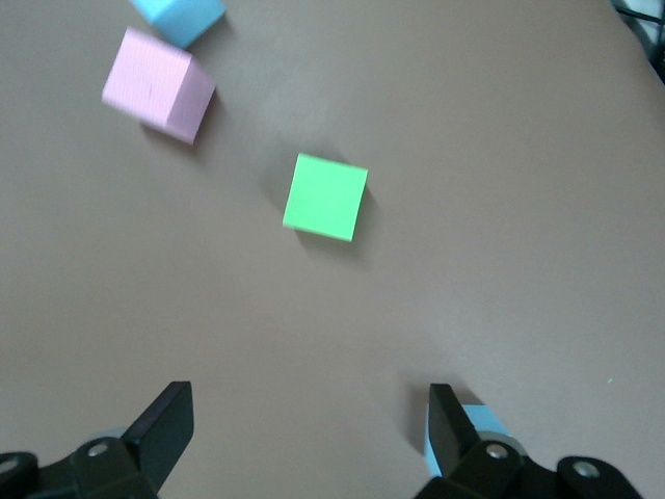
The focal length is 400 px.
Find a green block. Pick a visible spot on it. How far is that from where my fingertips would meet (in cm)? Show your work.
Where the fingertips would meet: at (310, 406), depth ≈ 16.4 cm
Green block: at (326, 187), depth ≈ 33.8 cm
Ahead = object depth − fingertip depth = 33.8 − 16.4 = 17.4 cm
Right of the fingertips ≈ 0.3 cm
Down from the fingertips ≈ -11.8 cm
Distance = √(ahead² + right² + down²) = √(17.4² + 0.3² + (-11.8)²) = 21.0 cm
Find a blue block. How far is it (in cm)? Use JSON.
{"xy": [181, 21], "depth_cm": 36.0}
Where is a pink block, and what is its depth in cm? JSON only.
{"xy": [158, 83], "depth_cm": 33.6}
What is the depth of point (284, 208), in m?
0.402
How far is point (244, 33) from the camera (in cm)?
39.3
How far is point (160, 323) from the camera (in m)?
0.411
